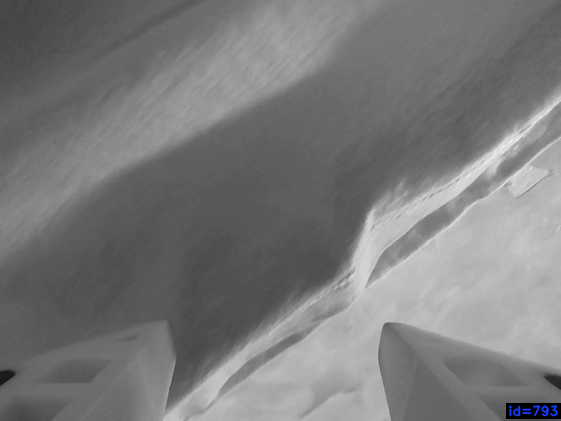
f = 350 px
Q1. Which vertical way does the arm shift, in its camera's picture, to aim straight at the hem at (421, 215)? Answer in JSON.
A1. {"value": "up"}

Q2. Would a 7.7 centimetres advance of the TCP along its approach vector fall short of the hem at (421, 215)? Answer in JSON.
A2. {"value": false}

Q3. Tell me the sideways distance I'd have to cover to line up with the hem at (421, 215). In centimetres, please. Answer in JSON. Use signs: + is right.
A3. {"right_cm": 4.9}

